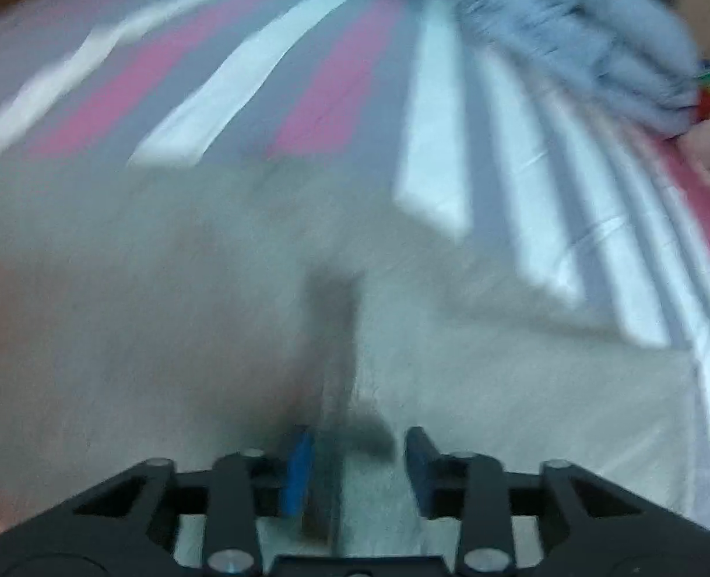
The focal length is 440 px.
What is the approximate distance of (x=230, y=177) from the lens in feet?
0.926

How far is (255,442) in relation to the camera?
0.178 metres

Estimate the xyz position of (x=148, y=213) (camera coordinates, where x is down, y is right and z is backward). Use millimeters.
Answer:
(-49, -127, -246)

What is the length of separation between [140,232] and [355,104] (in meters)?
0.242

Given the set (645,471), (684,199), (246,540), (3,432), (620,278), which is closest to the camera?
(246,540)

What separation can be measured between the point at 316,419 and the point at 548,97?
625mm

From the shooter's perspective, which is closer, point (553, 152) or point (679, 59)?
point (553, 152)

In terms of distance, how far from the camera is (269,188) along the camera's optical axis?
0.930ft

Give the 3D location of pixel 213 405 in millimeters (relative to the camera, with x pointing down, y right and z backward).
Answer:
(52, -64, -184)

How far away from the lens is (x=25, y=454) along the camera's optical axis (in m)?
0.142

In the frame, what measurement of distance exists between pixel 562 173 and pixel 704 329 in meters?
0.224

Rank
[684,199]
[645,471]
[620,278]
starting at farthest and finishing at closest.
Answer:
[684,199]
[620,278]
[645,471]

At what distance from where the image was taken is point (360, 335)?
22.5cm

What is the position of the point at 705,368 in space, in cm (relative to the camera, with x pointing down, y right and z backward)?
(6.2, 32.1, -29.9)

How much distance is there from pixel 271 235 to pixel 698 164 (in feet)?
3.088

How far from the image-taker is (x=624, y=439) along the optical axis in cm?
22.5

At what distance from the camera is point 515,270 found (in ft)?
0.967

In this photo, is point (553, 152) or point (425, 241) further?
point (553, 152)

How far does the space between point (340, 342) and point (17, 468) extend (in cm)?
17.1

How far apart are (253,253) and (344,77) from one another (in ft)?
0.895

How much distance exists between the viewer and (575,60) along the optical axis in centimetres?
67.8

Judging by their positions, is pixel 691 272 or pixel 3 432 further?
pixel 691 272

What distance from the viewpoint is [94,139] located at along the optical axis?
0.929 feet
